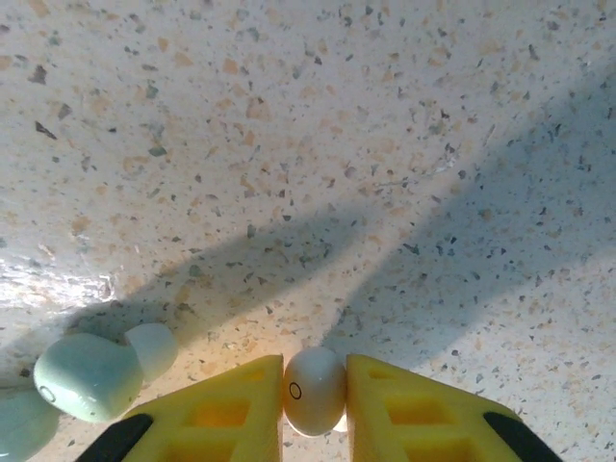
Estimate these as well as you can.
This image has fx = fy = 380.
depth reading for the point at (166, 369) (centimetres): 9.1
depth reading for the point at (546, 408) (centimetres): 12.7
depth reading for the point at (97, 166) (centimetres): 7.7
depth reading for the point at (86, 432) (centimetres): 9.2
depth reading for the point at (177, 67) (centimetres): 7.5
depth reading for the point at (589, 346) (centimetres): 12.4
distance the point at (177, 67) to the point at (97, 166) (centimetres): 2.6
